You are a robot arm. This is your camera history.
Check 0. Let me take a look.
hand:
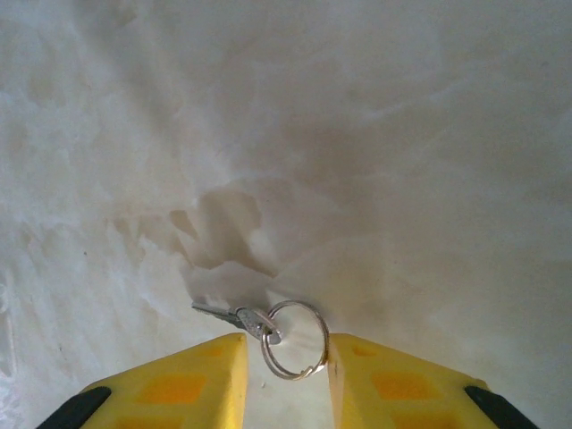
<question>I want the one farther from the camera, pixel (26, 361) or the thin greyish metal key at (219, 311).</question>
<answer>pixel (26, 361)</answer>
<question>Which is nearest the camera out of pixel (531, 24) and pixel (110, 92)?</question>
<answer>pixel (531, 24)</answer>
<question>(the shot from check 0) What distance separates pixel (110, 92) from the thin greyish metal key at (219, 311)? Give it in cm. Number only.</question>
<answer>8.9</answer>
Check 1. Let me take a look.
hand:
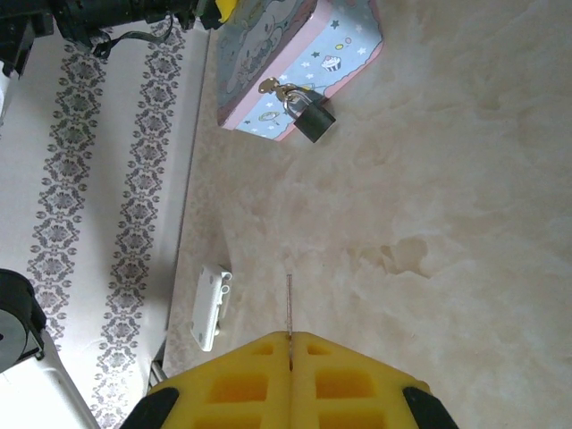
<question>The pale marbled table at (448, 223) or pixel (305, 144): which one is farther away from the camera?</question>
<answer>pixel (305, 144)</answer>
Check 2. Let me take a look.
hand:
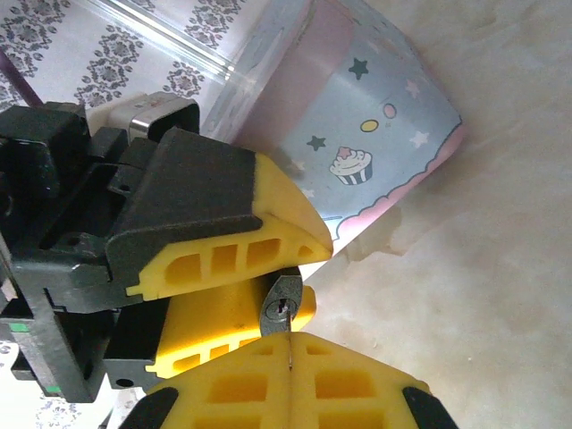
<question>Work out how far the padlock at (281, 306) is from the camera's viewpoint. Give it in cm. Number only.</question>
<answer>12.0</answer>
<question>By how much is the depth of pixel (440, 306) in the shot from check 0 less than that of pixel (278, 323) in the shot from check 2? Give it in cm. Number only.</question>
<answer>4.3</answer>
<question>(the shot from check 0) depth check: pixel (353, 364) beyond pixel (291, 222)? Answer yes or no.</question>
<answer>No.</answer>
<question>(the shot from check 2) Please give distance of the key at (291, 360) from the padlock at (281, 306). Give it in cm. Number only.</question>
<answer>4.6</answer>
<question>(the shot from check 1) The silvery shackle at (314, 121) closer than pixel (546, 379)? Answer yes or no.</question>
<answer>No.</answer>
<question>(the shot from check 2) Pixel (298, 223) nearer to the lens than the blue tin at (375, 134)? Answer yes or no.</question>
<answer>Yes.</answer>
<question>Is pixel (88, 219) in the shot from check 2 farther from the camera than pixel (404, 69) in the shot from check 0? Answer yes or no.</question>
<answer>Yes.</answer>
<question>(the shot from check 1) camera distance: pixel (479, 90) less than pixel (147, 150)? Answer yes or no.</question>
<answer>Yes.</answer>
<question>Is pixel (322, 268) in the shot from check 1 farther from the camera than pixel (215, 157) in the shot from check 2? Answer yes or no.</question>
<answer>Yes.</answer>
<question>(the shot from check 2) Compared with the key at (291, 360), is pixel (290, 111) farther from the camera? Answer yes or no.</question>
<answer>Yes.</answer>
